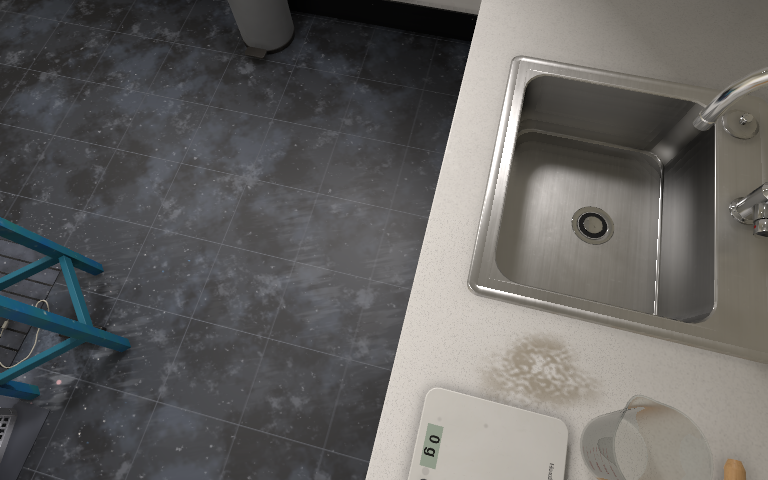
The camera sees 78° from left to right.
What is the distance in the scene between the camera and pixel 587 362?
2.532ft

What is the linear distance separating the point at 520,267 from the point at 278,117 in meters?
1.423

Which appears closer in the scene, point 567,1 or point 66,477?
point 567,1

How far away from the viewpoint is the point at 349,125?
6.707 feet

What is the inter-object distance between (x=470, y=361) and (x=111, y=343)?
136.3 centimetres

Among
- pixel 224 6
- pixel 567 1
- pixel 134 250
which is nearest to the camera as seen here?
pixel 567 1

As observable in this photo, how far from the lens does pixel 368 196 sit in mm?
1914

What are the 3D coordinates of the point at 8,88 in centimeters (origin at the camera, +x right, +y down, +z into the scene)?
(-170.7, -68.9, 216.8)

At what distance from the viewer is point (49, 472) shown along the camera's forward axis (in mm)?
1565

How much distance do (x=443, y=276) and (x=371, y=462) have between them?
0.319 m

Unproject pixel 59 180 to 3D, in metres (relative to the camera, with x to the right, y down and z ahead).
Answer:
(-1.347, -0.247, 1.979)

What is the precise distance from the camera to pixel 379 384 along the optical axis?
1.642 meters

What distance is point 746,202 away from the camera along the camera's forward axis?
2.717 feet

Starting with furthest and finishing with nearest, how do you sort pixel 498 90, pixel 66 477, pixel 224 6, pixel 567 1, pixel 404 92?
pixel 224 6 > pixel 404 92 > pixel 66 477 > pixel 567 1 > pixel 498 90

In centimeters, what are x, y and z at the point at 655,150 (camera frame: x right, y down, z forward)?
(62.3, -20.5, 109.4)

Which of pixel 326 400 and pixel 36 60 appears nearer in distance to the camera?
pixel 326 400

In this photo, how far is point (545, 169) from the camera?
1.099 metres

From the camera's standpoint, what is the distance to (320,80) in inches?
84.21

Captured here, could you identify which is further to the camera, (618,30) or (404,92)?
(404,92)

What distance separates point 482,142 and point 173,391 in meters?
1.370

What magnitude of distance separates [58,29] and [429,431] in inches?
102.98

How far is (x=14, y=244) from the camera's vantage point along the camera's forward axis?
73.69 inches

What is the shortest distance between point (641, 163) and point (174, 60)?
2021mm
